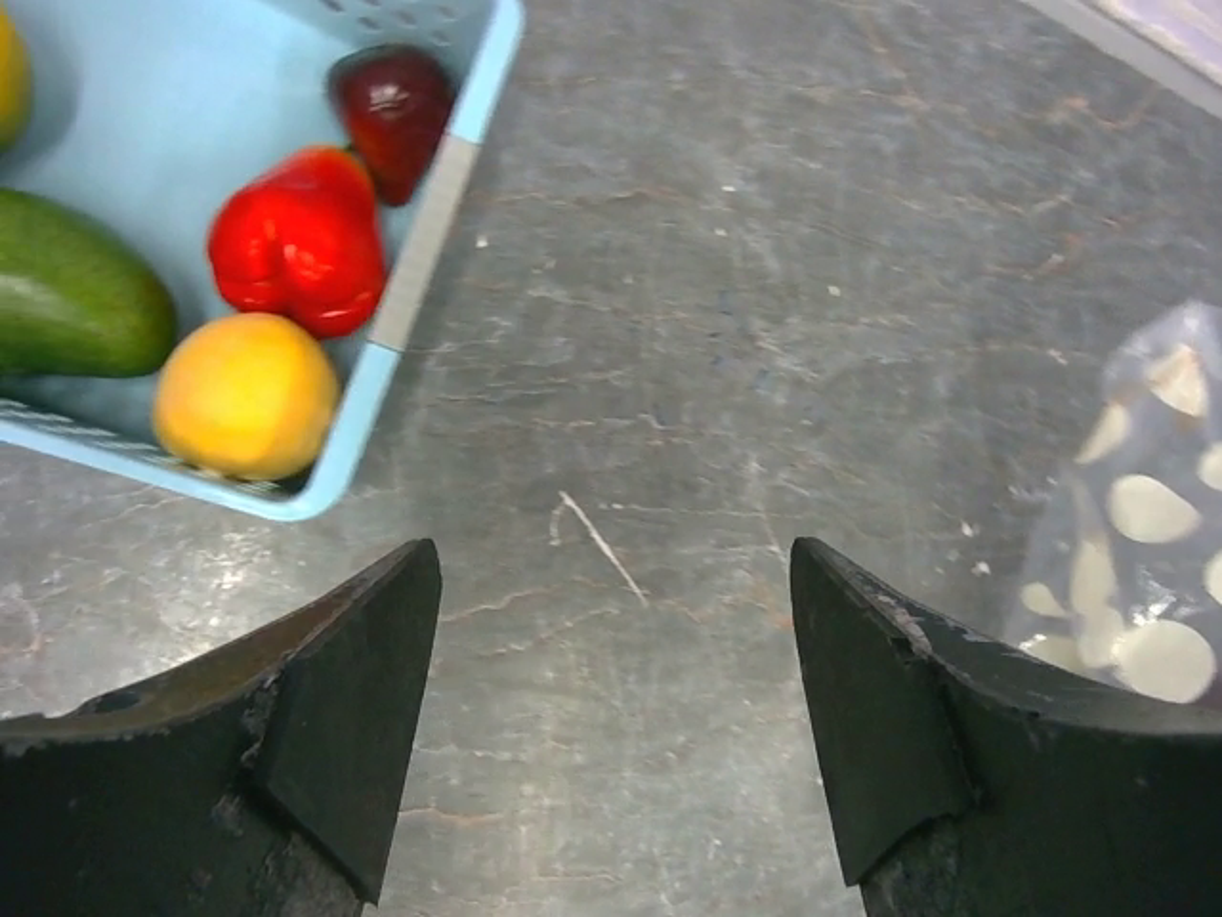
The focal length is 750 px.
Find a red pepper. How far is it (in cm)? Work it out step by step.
Location: (294, 247)
Edges: (211, 259), (379, 233)
Span in the image = sqrt((379 - 211)**2 + (259 - 233)**2) = 170 px
Actual span ~ 5.9 cm
Distance = focal length * actual span / span in the image = 750 * 5.9 / 170 = 26.0 cm
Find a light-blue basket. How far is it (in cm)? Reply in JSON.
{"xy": [167, 104], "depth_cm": 30.1}
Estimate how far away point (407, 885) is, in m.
0.322
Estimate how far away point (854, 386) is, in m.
0.408
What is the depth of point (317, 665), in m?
0.089
